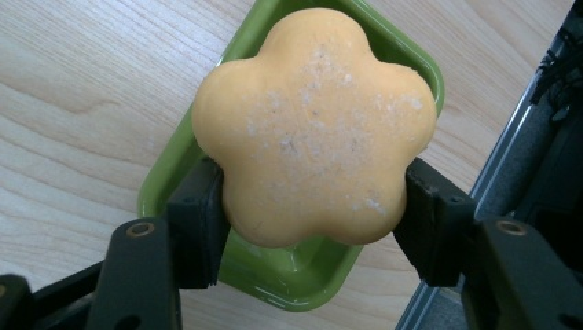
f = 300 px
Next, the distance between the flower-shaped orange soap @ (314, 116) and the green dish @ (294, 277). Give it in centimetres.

Approx. 9.9 cm

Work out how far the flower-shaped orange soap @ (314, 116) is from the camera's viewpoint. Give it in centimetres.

Approx. 6.9 cm

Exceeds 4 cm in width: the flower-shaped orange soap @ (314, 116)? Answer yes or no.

Yes

